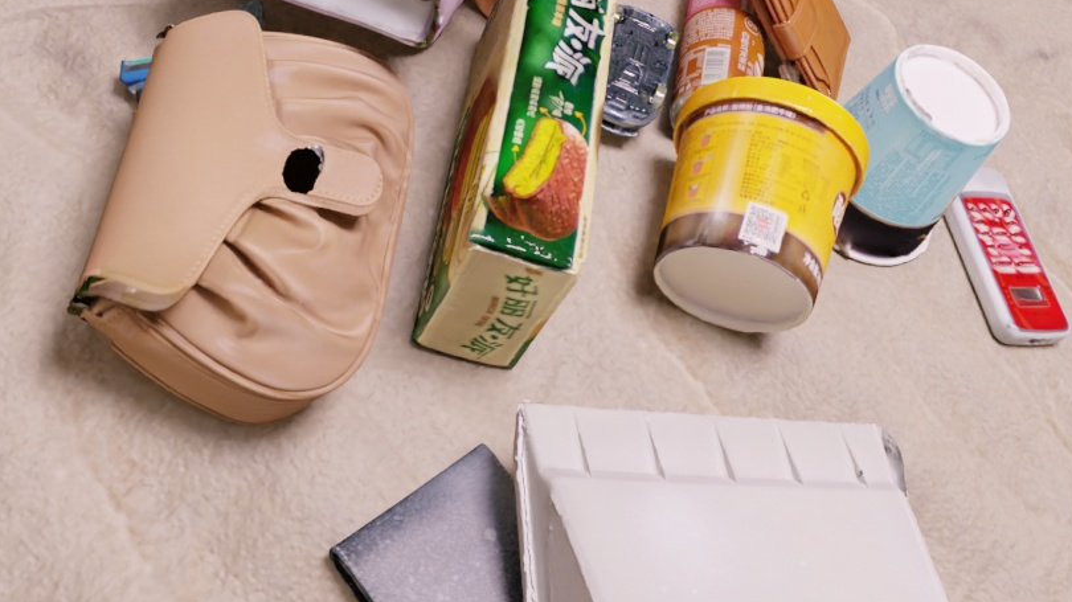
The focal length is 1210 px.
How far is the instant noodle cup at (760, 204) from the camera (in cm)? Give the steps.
Edge pixels: (789, 81), (715, 325)
Physical size across the line of sight ≈ 15.1 cm
Apparent size = √((789 - 715)² + (325 - 81)²) = 255 px
Depth = focal length · physical size / apparent size = 1210 · 15.1 / 255 = 71.7 cm
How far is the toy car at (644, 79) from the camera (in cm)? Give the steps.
Edge pixels: (649, 12), (628, 136)
Physical size across the line of sight ≈ 8.5 cm
Apparent size = √((649 - 628)² + (136 - 12)²) = 126 px
Depth = focal length · physical size / apparent size = 1210 · 8.5 / 126 = 81.6 cm
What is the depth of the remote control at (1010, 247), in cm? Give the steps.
Edge pixels: (975, 173), (1051, 344)
Physical size across the line of sight ≈ 12.8 cm
Apparent size = √((1051 - 975)² + (344 - 173)²) = 187 px
Depth = focal length · physical size / apparent size = 1210 · 12.8 / 187 = 82.8 cm
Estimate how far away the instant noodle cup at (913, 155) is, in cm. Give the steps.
Edge pixels: (972, 60), (838, 251)
Physical size across the line of sight ≈ 15.1 cm
Apparent size = √((972 - 838)² + (251 - 60)²) = 233 px
Depth = focal length · physical size / apparent size = 1210 · 15.1 / 233 = 78.4 cm
